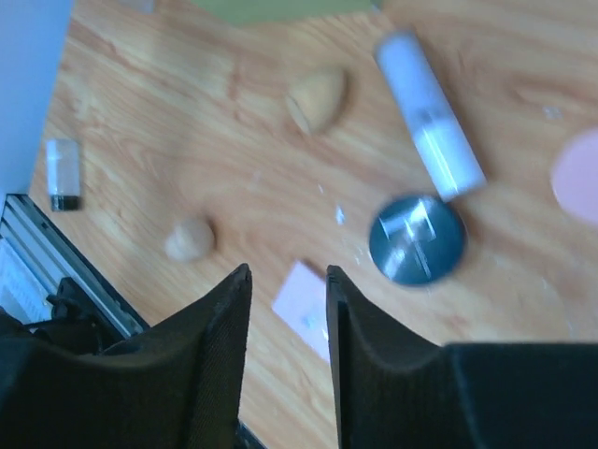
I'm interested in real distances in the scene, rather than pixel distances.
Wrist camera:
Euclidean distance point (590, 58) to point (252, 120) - 256 millimeters
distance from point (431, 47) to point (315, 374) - 271 millimeters
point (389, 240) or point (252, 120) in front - Point (389, 240)
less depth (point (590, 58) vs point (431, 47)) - Point (590, 58)
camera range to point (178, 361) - 64 millimeters
